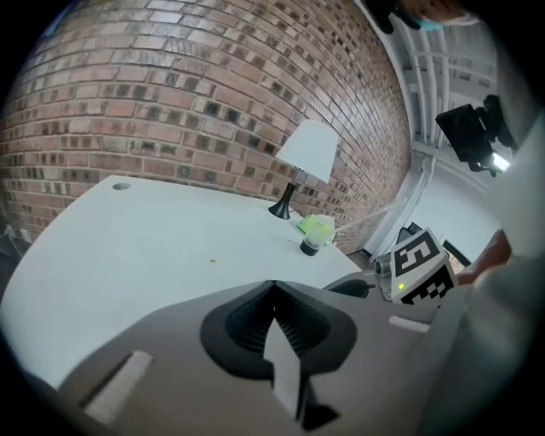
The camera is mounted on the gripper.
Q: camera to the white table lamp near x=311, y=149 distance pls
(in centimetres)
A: 35.4 centimetres
